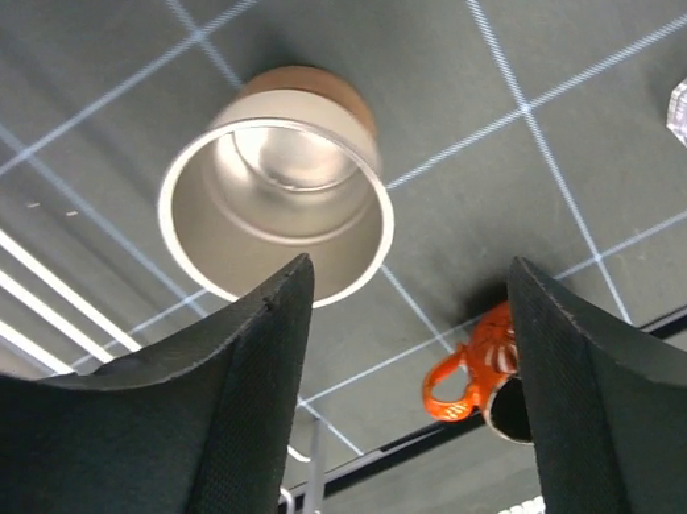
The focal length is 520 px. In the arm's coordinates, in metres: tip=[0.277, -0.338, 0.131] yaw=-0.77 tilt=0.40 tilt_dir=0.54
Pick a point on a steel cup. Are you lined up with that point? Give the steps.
Steel cup: at (277, 204)
Going straight down, the gripper lands at: (385, 125)
Gap right in the image ~ -0.054 m
Gap up in the image ~ -0.032 m
Image right, in the arm's axes = (cos(yaw), sin(yaw)) = (cos(-0.77), sin(-0.77)) = (0.718, -0.696)
Image up, in the arm's axes = (-sin(yaw), cos(yaw)) = (0.696, 0.718)
Move = gap right * image right + gap up * image up = -0.054 * (0.718, -0.696) + (-0.032) * (0.696, 0.718) = (-0.061, 0.015) m
Target = tip + move = (0.277, -0.338) + (-0.061, 0.015) = (0.216, -0.323) m
Length of the move = sqrt((-0.061)**2 + 0.015**2) = 0.063 m
Lined up (within 0.02 m)? 0.063 >= 0.02, so no
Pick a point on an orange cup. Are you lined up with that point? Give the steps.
Orange cup: at (476, 382)
Going straight down, the gripper lands at: (385, 125)
Gap right in the image ~ 0.044 m
Gap up in the image ~ -0.132 m
Image right, in the arm's axes = (cos(yaw), sin(yaw)) = (cos(-0.77), sin(-0.77)) = (0.718, -0.696)
Image up, in the arm's axes = (-sin(yaw), cos(yaw)) = (0.696, 0.718)
Move = gap right * image right + gap up * image up = 0.044 * (0.718, -0.696) + (-0.132) * (0.696, 0.718) = (-0.060, -0.125) m
Target = tip + move = (0.277, -0.338) + (-0.060, -0.125) = (0.217, -0.463) m
Length of the move = sqrt((-0.060)**2 + (-0.125)**2) = 0.139 m
Lined up (within 0.02 m)? 0.139 >= 0.02, so no
